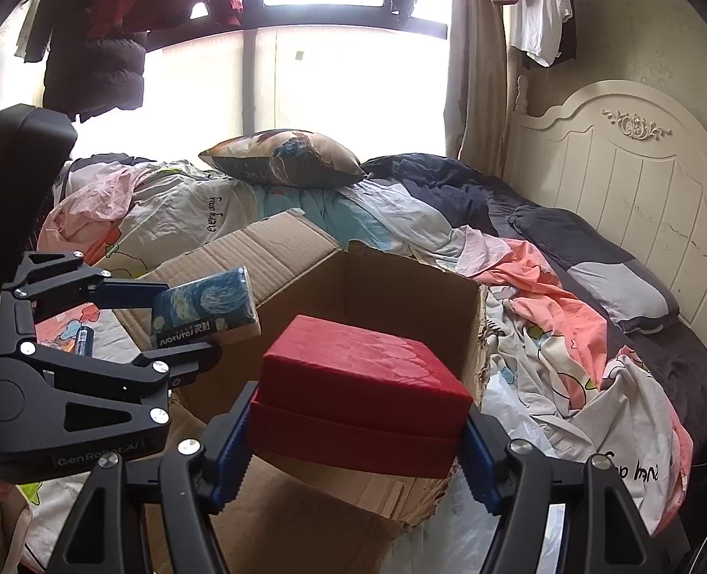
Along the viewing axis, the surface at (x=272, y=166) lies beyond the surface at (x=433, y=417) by 0.56 meters.
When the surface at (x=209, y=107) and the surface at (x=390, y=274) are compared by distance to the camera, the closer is the surface at (x=390, y=274).
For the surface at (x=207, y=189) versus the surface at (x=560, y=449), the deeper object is the surface at (x=207, y=189).
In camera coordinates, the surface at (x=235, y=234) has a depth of 0.27 meters.
